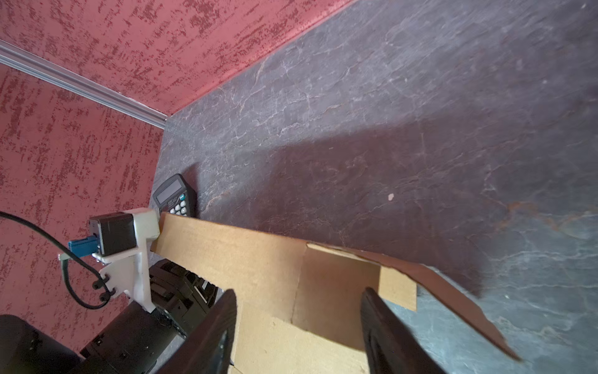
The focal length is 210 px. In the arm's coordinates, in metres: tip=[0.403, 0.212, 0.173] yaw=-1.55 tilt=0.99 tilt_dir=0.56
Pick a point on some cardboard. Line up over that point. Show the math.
Cardboard: pixel (297, 282)
Going straight down, the gripper lands at: (317, 295)
Offset right in the picture ≈ -0.012 m
Offset up in the picture ≈ 0.005 m
Picture right, in the arm's axes = (cos(yaw), sin(yaw)) = (cos(-1.55), sin(-1.55)) = (0.021, -1.000)
Picture up, in the arm's axes = (-sin(yaw), cos(yaw)) = (1.000, 0.021)
Move = offset right * picture right + offset up * picture up = -0.012 * (0.021, -1.000) + 0.005 * (1.000, 0.021) = (0.005, 0.012) m
Target = tip + move = (0.403, 0.212) + (0.005, 0.012) = (0.408, 0.224) m
Length of the move = sqrt(0.005^2 + 0.012^2) = 0.013 m
Lined up before the move (within 0.02 m)? 0.013 < 0.02, so yes
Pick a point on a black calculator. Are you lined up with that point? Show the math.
Black calculator: pixel (175, 196)
Going straight down, the gripper lands at: (317, 295)
Offset right in the picture ≈ -0.413 m
Offset up in the picture ≈ 0.138 m
Picture right, in the arm's axes = (cos(yaw), sin(yaw)) = (cos(-1.55), sin(-1.55)) = (0.021, -1.000)
Picture up, in the arm's axes = (-sin(yaw), cos(yaw)) = (1.000, 0.021)
Move = offset right * picture right + offset up * picture up = -0.413 * (0.021, -1.000) + 0.138 * (1.000, 0.021) = (0.129, 0.416) m
Target = tip + move = (0.403, 0.212) + (0.129, 0.416) = (0.532, 0.628) m
Length of the move = sqrt(0.129^2 + 0.416^2) = 0.436 m
Lined up (within 0.02 m)? 0.436 >= 0.02, so no
